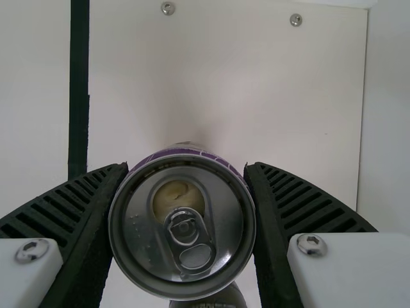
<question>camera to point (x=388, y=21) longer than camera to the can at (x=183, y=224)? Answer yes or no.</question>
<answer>Yes</answer>
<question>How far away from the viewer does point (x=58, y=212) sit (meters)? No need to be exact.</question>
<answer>0.08 m</answer>
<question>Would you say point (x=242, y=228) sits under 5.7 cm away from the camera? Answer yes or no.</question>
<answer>No</answer>
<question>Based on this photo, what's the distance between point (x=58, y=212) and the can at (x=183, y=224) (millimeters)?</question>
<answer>42 mm</answer>
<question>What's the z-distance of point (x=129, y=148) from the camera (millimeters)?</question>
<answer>259 mm</answer>
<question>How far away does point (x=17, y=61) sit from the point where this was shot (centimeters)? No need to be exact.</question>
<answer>25 cm</answer>
